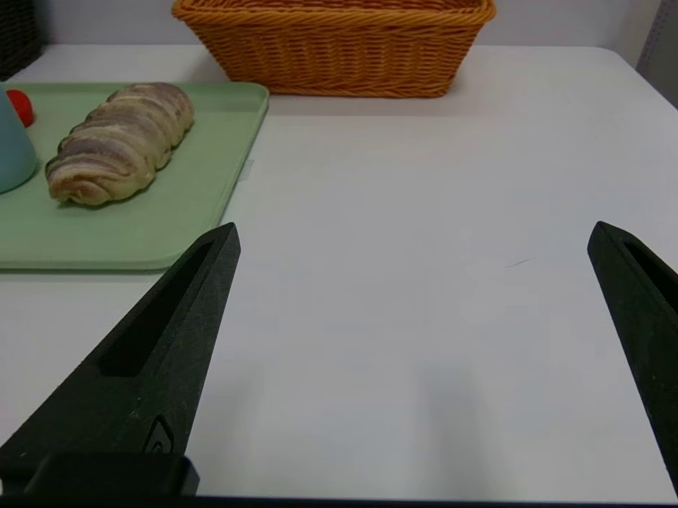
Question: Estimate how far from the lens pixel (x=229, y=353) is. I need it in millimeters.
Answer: Roughly 243 millimeters.

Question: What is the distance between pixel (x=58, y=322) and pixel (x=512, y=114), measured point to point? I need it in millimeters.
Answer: Roughly 402 millimeters.

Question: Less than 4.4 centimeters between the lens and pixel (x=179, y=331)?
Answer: No.

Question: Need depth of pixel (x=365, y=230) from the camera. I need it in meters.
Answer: Roughly 0.312 meters.

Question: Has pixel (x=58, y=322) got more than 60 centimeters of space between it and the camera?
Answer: No.

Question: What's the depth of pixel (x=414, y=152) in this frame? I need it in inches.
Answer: Roughly 15.2 inches.

